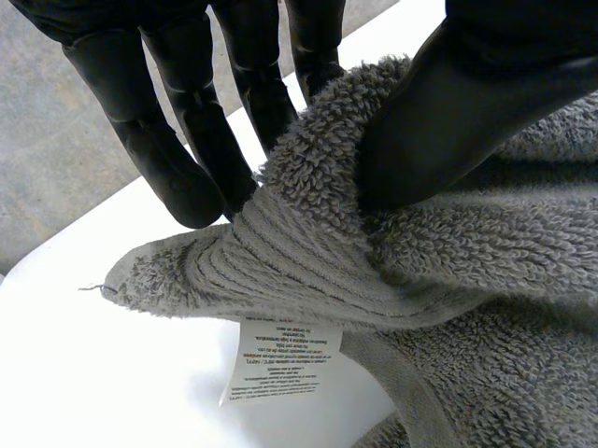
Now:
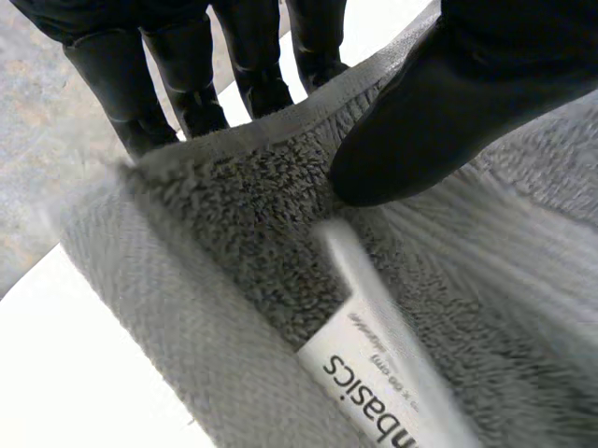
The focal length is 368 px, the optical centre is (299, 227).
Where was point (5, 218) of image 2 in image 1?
[29, 191]
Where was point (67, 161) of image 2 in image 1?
[96, 146]
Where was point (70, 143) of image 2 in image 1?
[101, 129]
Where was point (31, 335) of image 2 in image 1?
[40, 309]
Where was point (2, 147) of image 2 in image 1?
[38, 124]
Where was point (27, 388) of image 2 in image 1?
[32, 361]
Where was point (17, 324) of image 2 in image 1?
[27, 295]
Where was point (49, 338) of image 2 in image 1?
[57, 316]
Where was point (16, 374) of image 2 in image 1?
[22, 345]
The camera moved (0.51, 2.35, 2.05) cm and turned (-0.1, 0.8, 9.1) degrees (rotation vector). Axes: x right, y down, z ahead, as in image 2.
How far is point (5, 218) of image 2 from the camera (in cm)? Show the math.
Same point in image 1: (29, 191)
Lens distortion: small
Corrected for the turn = (29, 191) rotated by (0.1, -0.8, -9.1) degrees = (19, 234)
Shift in y = 234 - 218 = 16 px
Pixels from centre = 234 - 227 = 7 px
Depth = (focal length * move down - pixels from centre * move ahead) / shift = (368 * 2.35 - 7 * 2.05) / 16 = (864.8 - 14.35) / 16 = 850.45 / 16 = 53.2 cm
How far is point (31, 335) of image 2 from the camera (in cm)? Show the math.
Same point in image 1: (40, 309)
Lens distortion: small
Corrected for the turn = (40, 309) rotated by (0.1, -0.8, -9.1) degrees = (49, 350)
Shift in x = 49 - 31 = 18 px
Pixels from centre = 49 - 299 = -250 px
Depth = (focal length * move right - pixels from centre * move ahead) / shift = (368 * 0.51 - (-250) * 2.05) / 18 = (187.68 - (-512.5)) / 18 = 700.18 / 18 = 38.9 cm
